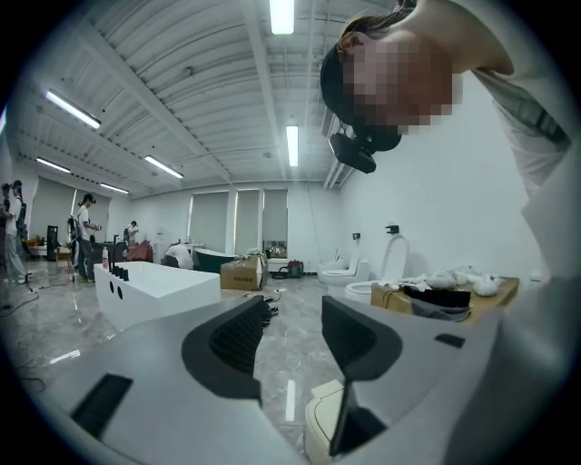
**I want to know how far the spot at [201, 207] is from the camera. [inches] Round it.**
It's roughly 160 in from the lens.

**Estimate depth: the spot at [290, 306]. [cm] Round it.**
The camera is 178 cm from the spot at [290, 306].

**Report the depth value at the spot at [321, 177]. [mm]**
Approximately 3682 mm.

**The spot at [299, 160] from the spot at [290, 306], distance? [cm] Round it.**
306 cm

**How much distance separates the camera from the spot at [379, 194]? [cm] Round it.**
Close to 193 cm.

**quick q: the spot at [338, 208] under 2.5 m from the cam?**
no

